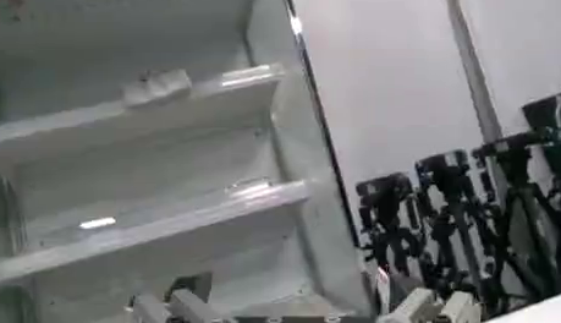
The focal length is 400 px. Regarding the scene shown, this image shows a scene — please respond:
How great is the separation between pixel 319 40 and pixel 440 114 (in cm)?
65.2

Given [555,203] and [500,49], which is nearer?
[555,203]

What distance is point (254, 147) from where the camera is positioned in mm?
1496

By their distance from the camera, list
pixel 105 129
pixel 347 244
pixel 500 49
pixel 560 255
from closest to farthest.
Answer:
pixel 347 244 → pixel 105 129 → pixel 560 255 → pixel 500 49

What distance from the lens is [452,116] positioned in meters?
1.901

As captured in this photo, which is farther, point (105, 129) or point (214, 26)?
point (214, 26)

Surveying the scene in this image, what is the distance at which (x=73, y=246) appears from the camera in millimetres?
959

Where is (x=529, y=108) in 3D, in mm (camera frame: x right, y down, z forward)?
(1200, -254, 1972)

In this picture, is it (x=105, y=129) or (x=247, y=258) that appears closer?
(x=105, y=129)

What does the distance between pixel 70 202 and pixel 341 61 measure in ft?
4.016

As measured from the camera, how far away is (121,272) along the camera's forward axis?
1303 mm

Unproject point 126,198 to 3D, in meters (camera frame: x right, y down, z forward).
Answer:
(-0.528, 0.128, 1.364)

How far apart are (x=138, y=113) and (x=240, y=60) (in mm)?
599

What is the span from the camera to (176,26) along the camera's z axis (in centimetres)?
143.7

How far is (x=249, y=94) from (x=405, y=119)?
2.881 ft

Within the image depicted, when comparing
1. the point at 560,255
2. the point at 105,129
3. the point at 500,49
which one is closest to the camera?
the point at 105,129

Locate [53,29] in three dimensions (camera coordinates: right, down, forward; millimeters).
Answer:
(-700, -404, 1240)

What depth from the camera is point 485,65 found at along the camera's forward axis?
6.491 feet

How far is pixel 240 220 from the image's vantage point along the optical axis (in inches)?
55.47

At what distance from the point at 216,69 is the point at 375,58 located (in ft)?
2.413

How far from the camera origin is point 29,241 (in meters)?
1.272

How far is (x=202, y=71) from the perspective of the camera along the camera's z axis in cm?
155.6

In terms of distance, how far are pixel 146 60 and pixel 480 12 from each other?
1.604 m
